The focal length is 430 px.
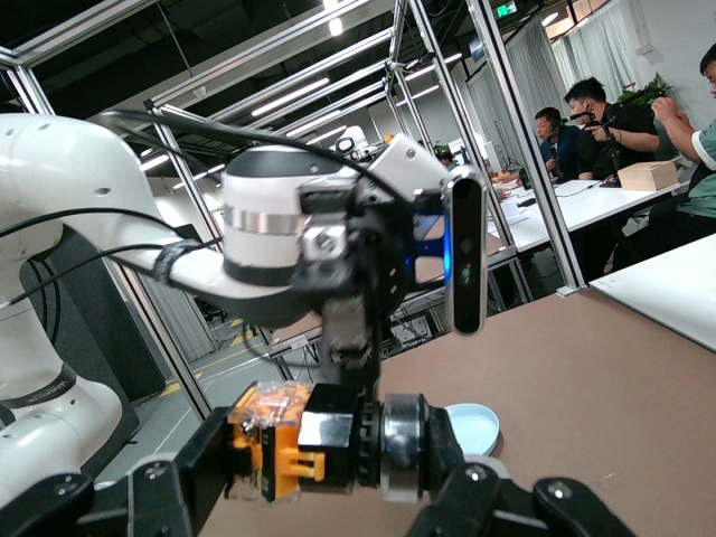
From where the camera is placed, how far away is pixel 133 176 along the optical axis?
1.403ft

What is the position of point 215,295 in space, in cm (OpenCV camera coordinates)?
(-12.1, 2.1, 36.1)

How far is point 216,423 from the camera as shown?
140 mm

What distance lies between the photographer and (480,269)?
25.9cm

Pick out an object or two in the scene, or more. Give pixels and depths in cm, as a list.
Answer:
- orange switch [293,450]: 13.4 cm

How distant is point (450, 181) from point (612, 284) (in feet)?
3.565

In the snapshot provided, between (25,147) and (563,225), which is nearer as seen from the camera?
(25,147)

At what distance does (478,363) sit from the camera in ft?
3.467

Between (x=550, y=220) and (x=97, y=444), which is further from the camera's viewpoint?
(x=550, y=220)

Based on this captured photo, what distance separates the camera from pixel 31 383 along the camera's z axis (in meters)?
0.591

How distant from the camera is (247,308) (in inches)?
13.92

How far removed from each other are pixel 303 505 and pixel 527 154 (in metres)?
0.981

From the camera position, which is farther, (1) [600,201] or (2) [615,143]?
(2) [615,143]

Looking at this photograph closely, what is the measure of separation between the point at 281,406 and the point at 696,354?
34.85 inches

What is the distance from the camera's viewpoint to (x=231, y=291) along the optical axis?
1.159ft

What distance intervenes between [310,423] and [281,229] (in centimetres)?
20.5

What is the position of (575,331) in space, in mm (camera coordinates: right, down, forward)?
(502, 143, 1006)

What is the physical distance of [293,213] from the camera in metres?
0.314
